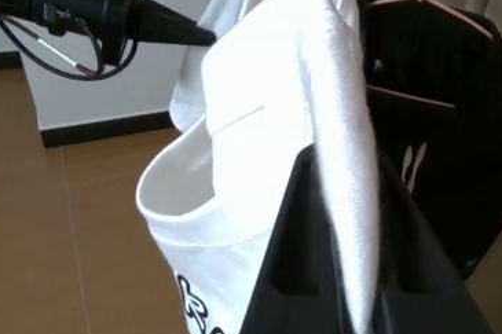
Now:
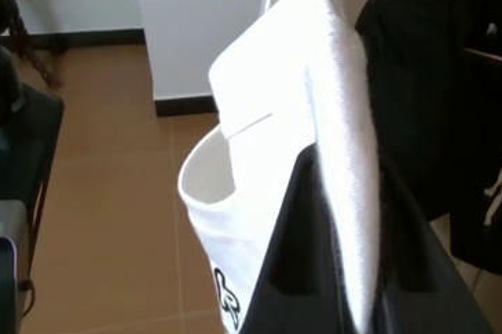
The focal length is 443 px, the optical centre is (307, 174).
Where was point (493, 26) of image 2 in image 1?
[379, 62]
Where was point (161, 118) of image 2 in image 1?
[50, 149]
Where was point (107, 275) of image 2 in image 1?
[1, 332]
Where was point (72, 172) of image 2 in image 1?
out of view
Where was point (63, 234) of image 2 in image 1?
out of view
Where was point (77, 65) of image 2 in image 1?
out of view
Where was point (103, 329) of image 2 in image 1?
out of view
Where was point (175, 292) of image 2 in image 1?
out of view
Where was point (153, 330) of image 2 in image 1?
out of view
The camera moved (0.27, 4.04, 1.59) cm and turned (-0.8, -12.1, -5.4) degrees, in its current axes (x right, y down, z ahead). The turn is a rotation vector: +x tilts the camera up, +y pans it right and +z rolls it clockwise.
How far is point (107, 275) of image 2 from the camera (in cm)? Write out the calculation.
Same point in image 1: (1, 332)
Lens distortion: too large to triangulate
Depth by eye: about 134.1 cm
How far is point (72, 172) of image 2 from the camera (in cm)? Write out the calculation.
Same point in image 1: out of view, so can't triangulate
Depth by eye: about 165.1 cm
